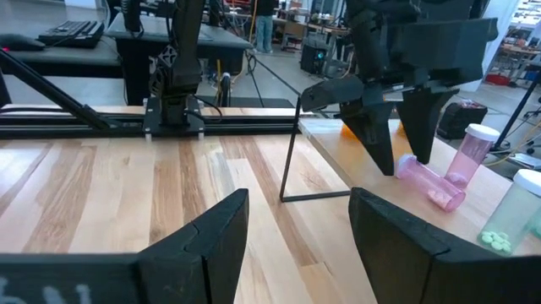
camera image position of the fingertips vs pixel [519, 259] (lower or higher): Higher
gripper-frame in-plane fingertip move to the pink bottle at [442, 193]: Right by 0.14 m, then down by 0.07 m
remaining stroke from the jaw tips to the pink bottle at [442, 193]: 0.12 m
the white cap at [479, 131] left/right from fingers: Right by 0.19 m
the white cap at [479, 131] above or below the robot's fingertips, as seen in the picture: Above
